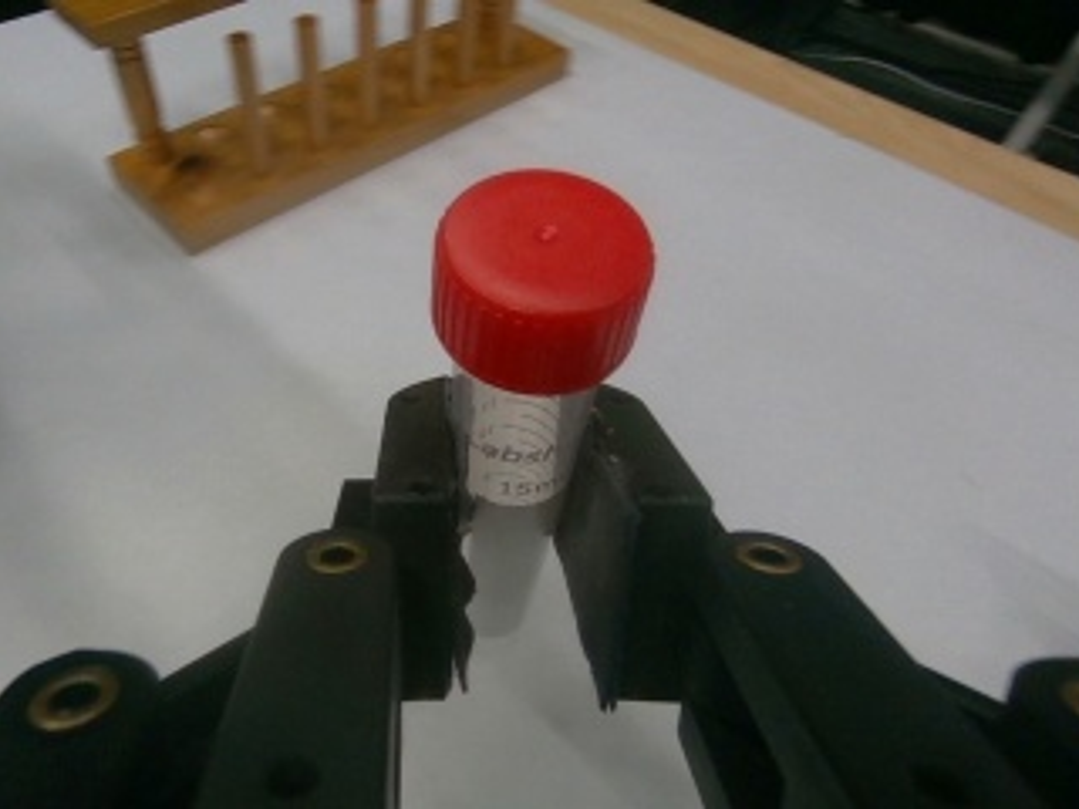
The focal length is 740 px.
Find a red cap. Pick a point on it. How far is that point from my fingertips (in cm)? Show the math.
Where the fingertips would meet: at (495, 446), depth ≈ 11.2 cm
Red cap: at (544, 244), depth ≈ 6.3 cm
Forward = object depth − fingertip depth = 6.3 − 11.2 = -4.9 cm
Right of the fingertips ≈ 0.0 cm
Down from the fingertips ≈ -2.0 cm
Straight-line distance = √(forward² + right² + down²) = √((-4.9)² + 0.0² + (-2.0)²) = 5.3 cm
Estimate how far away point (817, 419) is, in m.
0.262
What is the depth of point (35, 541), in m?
0.222
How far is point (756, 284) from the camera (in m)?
0.306
